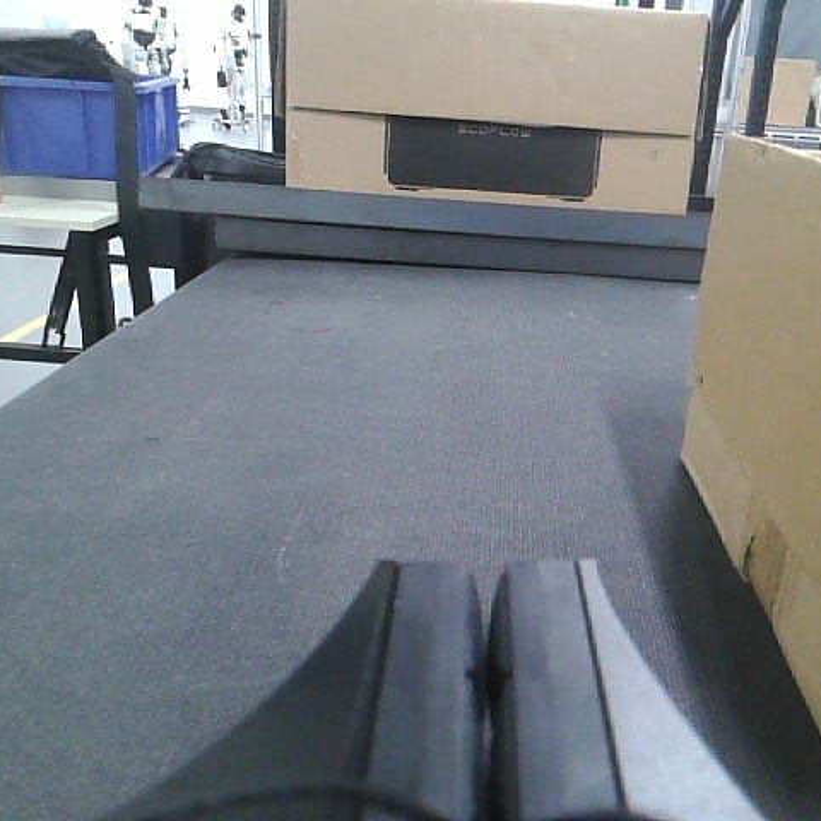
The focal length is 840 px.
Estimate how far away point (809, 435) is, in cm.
33.0
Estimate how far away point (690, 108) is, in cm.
107.6
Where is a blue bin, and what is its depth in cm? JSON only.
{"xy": [59, 120], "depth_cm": 137.4}
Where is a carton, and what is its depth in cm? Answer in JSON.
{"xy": [488, 101], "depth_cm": 108.6}
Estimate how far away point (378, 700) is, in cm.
7.4
